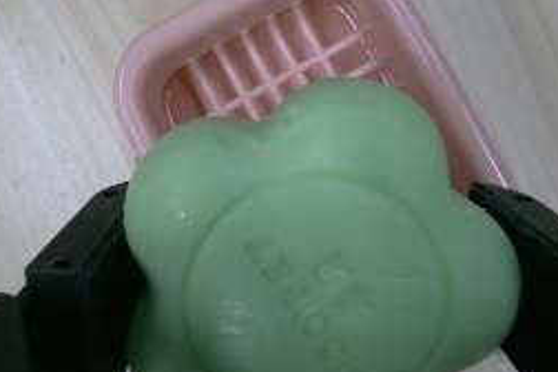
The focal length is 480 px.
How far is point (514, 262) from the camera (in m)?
0.076
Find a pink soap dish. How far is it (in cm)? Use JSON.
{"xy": [315, 18], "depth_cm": 14.1}
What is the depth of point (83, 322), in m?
0.066
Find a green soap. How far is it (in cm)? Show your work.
Position in the image: (331, 269)
Opposite edges: (142, 266), (514, 255)
Size in the image = √((514 - 142)² + (266 - 255)²) = 372 px
Real size ≈ 5.8 cm
Depth = focal length × real size / size in the image = 480 × 5.8 / 372 = 7.5 cm
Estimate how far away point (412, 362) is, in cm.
7.0
